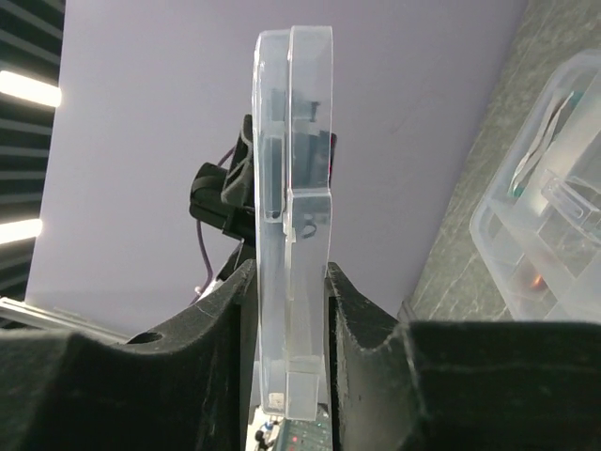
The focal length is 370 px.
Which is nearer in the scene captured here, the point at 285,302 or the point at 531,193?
the point at 285,302

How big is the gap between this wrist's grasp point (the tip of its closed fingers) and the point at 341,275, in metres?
0.031

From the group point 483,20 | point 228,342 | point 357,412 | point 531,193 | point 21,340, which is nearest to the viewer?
point 21,340

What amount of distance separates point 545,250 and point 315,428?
2.660 ft

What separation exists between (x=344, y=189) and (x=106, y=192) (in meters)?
0.509

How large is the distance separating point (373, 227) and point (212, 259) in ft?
1.145

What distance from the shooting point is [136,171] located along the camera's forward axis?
774 millimetres

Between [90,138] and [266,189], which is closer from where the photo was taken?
[266,189]

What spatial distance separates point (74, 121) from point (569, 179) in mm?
859

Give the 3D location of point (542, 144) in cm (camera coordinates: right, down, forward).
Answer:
(17.6, -5.9, 27.4)

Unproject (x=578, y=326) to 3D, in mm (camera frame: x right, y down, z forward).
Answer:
(25, 10, 34)

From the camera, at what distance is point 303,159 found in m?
0.126

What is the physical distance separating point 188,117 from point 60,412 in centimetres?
78.0

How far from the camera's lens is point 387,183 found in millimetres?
777

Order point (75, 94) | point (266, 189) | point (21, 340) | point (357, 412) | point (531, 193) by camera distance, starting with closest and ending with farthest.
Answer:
point (21, 340), point (357, 412), point (266, 189), point (531, 193), point (75, 94)

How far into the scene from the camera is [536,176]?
271 mm

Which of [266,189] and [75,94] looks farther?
[75,94]

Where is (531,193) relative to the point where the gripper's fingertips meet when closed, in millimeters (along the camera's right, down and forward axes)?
(169, -39, 122)

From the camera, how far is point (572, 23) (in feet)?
1.655

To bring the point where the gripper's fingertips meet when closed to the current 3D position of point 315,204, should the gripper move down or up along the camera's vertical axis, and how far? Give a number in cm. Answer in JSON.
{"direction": "up", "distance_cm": 2.3}

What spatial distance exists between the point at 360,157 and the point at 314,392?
26.15 inches

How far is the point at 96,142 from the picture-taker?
766mm

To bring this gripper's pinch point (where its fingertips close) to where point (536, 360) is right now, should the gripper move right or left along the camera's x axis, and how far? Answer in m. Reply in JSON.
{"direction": "right", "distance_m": 0.023}

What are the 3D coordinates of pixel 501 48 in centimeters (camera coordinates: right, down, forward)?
(37.7, -33.8, 70.9)

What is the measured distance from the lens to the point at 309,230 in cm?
13.1

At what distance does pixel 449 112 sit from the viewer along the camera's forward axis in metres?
0.741

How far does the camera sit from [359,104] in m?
0.750
